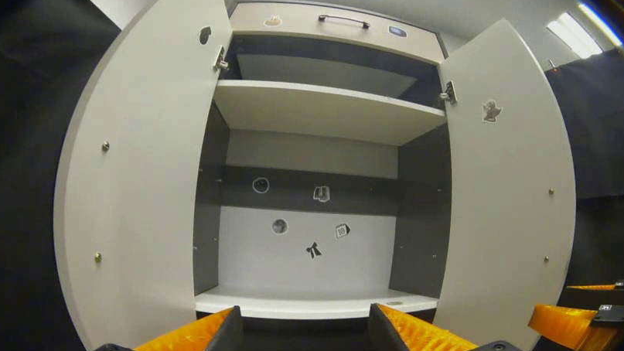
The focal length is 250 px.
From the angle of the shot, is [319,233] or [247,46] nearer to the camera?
[247,46]

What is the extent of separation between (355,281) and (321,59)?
0.445 metres

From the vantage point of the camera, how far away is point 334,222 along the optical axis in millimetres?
439

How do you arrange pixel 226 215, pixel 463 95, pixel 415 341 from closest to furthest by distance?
pixel 415 341
pixel 463 95
pixel 226 215

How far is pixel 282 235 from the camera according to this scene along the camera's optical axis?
417 millimetres

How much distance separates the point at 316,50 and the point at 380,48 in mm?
94

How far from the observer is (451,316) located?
0.226 metres

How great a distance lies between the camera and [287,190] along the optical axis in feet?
1.413

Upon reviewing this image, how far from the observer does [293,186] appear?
434mm

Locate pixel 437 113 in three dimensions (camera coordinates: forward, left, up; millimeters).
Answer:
(313, -177, 106)

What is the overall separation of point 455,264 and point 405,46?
36.5 cm

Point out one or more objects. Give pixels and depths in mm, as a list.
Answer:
- small stickers (314, 250): 423 mm

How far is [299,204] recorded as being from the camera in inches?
16.97

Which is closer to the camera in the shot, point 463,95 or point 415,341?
point 415,341

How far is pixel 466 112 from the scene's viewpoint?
0.872 ft

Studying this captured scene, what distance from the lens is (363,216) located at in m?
0.450

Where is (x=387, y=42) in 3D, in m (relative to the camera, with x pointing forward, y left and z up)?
(0.315, -0.113, 0.236)

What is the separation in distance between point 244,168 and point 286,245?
0.560 feet
